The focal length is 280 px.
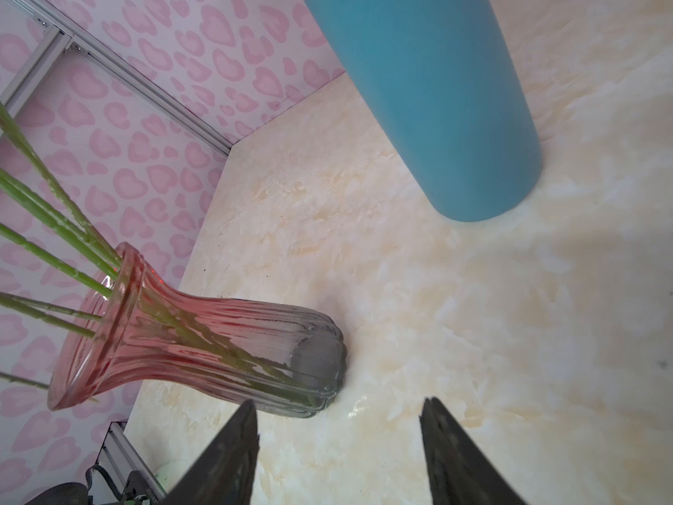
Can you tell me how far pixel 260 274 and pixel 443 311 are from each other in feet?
1.022

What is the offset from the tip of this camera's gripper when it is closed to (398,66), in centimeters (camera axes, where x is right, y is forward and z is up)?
(3.4, 5.6, 14.3)

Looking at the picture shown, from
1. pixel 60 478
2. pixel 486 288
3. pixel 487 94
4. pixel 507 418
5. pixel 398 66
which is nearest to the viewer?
pixel 398 66

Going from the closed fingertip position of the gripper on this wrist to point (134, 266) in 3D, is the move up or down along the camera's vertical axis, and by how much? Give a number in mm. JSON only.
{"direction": "up", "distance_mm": 43}

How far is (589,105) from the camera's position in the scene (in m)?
0.237

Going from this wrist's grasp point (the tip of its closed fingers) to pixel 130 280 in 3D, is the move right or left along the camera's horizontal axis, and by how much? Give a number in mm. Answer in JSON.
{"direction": "left", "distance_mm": 120}

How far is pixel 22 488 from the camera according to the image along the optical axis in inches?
21.53

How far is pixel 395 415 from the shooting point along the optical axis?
0.813 feet

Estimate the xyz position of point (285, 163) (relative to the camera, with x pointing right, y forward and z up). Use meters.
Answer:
(-0.101, 0.564, 0.165)

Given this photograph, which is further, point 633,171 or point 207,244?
point 207,244

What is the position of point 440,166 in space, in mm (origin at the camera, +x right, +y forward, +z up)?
(76, 206, 58)

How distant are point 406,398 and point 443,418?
0.606ft

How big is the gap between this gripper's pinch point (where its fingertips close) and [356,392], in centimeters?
20.3

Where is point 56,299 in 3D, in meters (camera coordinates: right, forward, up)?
(-0.595, 0.600, -0.094)

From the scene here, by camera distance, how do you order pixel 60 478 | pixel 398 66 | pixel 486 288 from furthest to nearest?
pixel 60 478 → pixel 486 288 → pixel 398 66

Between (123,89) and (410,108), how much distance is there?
0.842 metres

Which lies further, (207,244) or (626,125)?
(207,244)

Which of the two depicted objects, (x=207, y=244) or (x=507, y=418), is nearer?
(x=507, y=418)

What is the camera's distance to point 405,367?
25.7cm

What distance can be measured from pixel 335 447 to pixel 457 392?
0.428 feet

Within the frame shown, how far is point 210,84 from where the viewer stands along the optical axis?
692 millimetres

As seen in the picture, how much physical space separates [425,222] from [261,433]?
0.302 metres

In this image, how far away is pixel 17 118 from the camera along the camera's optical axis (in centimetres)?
57.2

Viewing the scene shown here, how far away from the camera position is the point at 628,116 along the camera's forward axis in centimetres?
21.6

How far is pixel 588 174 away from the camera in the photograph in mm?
220

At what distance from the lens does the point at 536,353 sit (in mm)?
200

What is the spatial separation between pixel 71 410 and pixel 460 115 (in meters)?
0.871
